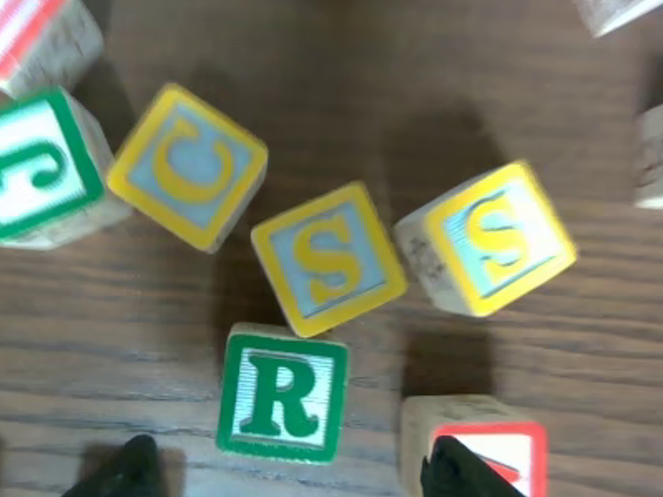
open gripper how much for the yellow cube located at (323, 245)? Around 31 millimeters.
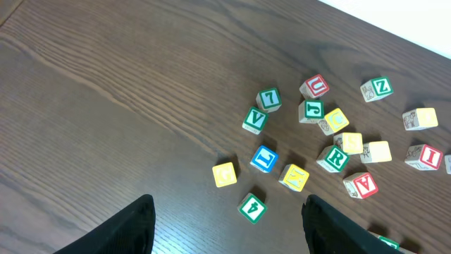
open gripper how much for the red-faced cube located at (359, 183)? Around 39 millimeters.
